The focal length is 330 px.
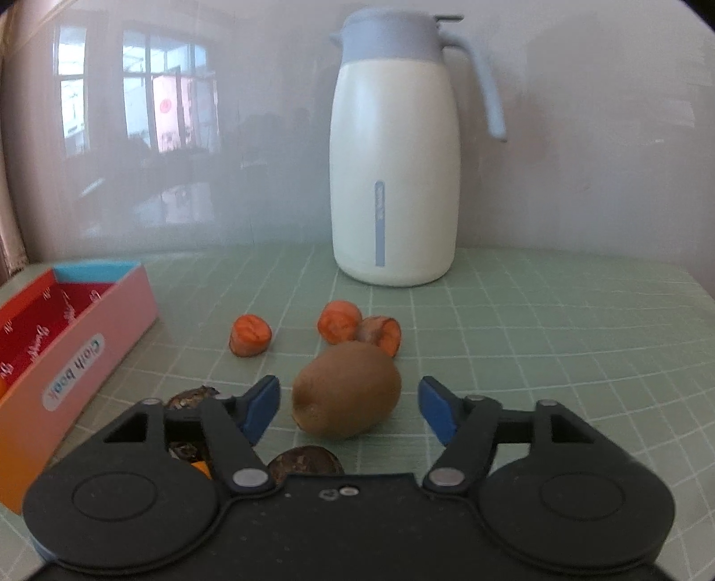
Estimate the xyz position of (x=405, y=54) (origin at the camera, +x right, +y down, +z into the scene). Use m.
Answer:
(0.044, -0.205, 0.214)

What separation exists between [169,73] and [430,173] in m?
0.381

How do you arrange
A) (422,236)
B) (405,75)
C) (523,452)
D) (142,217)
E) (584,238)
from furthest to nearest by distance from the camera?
(142,217) > (584,238) > (422,236) > (405,75) > (523,452)

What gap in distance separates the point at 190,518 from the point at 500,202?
1.403 ft

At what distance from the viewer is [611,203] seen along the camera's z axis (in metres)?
0.345

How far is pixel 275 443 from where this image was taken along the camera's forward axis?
16.9 centimetres

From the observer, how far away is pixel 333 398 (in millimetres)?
157

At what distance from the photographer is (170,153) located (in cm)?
38.3

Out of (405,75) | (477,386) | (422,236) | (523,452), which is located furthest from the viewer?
(422,236)

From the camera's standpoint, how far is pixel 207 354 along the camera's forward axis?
0.774ft

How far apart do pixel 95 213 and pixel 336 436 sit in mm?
561

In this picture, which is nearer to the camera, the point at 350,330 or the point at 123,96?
the point at 350,330

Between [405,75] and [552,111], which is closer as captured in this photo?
[405,75]

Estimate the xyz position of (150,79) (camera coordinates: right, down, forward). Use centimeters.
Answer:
(-28.4, -31.8, 32.6)

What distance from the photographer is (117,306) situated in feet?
0.715

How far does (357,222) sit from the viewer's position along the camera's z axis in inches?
11.33

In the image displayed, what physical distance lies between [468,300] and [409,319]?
0.064 meters

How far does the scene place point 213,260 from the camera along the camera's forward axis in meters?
0.385

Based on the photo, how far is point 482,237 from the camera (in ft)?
1.317

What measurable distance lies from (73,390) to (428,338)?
0.859 ft

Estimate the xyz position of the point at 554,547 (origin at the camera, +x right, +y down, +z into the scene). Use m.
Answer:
(0.032, 0.038, 0.034)

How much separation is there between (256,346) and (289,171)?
0.251 metres

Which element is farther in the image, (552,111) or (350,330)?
(552,111)
